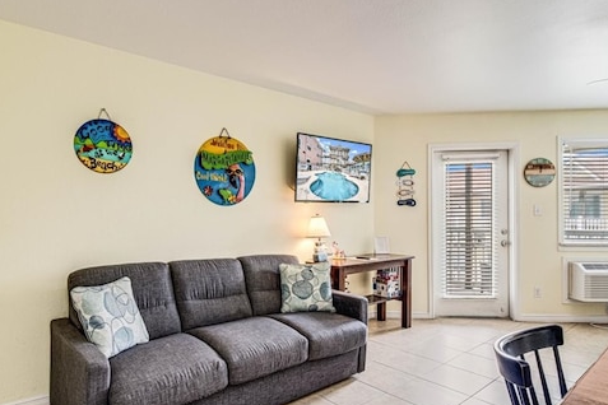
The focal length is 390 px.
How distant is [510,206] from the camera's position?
474cm

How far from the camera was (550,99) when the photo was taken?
167 inches

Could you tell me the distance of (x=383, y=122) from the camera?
478 centimetres

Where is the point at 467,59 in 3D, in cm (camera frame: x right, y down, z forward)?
(119, -105, 309)

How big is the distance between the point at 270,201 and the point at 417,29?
1.83 metres

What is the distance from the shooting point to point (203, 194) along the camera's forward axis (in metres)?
3.17

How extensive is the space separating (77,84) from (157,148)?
66 cm

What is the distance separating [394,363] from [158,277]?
2.02 m

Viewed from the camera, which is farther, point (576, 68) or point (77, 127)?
point (576, 68)

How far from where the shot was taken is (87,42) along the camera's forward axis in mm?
2591

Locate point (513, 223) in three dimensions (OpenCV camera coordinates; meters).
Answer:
(2.37, 0.26, 4.72)

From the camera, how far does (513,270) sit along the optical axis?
471 centimetres

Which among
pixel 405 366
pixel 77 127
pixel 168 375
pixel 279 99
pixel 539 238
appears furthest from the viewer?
pixel 539 238

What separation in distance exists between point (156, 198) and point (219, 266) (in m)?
0.71

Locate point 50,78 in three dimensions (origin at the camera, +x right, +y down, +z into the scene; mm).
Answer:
(-1628, -795, 2433)

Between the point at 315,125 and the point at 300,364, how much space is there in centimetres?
245

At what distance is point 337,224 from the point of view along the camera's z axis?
14.2 ft

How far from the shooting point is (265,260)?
3.24m

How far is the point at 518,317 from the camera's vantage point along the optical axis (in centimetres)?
465

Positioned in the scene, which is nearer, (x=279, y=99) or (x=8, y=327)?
(x=8, y=327)

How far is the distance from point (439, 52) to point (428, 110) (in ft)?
5.48

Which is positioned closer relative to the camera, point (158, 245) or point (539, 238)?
point (158, 245)

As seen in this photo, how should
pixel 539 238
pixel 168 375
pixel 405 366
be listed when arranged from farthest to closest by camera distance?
1. pixel 539 238
2. pixel 405 366
3. pixel 168 375
